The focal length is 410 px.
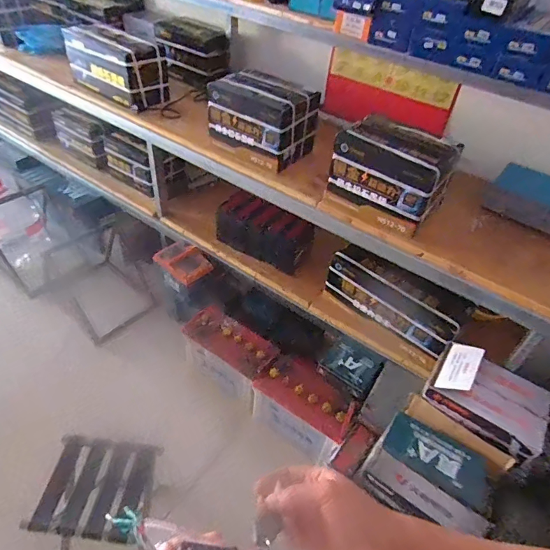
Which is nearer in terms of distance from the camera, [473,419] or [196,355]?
[473,419]

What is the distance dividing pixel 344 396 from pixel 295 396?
168mm

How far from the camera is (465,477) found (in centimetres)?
106.8

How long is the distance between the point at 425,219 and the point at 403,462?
2.215ft

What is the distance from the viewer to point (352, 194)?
48.45 inches

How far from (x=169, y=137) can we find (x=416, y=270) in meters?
1.068

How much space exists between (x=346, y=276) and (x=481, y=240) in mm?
463

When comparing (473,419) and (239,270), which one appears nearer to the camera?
(473,419)

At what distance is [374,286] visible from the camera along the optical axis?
1.438 metres

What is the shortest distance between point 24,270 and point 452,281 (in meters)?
1.844

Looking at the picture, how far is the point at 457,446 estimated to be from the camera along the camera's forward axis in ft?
3.638

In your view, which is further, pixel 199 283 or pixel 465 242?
pixel 199 283

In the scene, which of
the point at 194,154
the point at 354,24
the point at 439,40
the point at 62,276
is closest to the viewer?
the point at 439,40

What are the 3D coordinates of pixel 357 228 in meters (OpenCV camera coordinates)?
(0.257, -0.145, 1.267)

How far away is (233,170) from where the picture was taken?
1.524 meters

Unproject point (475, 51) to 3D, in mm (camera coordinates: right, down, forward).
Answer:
(506, -563, 1033)

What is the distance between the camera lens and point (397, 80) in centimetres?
158.2

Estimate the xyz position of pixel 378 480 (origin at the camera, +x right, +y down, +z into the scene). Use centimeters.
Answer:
(27.2, 54.0, 105.2)

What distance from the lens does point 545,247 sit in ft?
4.034

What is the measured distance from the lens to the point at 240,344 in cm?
157.0

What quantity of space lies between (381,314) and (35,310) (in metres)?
1.598

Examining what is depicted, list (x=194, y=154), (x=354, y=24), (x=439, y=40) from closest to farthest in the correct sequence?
(x=439, y=40) < (x=354, y=24) < (x=194, y=154)

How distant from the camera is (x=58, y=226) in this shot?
211.7 cm
